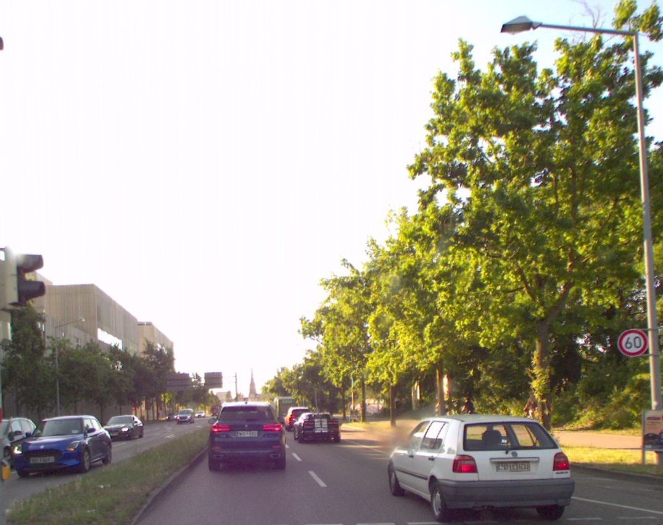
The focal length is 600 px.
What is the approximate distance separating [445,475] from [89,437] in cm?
1043

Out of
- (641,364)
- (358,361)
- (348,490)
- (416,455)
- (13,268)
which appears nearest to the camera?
(13,268)

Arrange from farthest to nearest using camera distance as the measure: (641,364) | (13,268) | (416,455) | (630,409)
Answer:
(641,364), (630,409), (416,455), (13,268)

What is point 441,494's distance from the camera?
25.0ft

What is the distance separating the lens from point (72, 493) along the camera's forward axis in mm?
8361

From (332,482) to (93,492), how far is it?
5.11m

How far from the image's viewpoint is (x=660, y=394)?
22.5m

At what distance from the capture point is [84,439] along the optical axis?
13.7 meters

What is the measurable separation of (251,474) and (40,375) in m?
29.9

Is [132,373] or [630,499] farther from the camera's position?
[132,373]

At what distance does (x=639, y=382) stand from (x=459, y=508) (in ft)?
72.1

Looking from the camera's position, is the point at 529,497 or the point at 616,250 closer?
the point at 529,497

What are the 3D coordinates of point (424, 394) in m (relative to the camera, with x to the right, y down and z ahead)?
(8.61, 12.59, 57.93)

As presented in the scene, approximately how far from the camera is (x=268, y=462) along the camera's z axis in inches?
549

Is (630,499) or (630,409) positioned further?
(630,409)

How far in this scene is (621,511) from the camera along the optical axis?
850 cm

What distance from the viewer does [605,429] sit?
24.4 meters

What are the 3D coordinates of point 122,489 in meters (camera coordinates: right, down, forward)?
(-3.49, 3.63, 9.04)

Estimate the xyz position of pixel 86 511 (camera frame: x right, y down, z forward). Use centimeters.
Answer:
(-323, 314, 701)

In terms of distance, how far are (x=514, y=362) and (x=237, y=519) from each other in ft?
103

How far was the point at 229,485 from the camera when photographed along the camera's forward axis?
11436 millimetres

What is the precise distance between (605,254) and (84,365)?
155ft

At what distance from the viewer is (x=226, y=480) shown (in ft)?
39.7
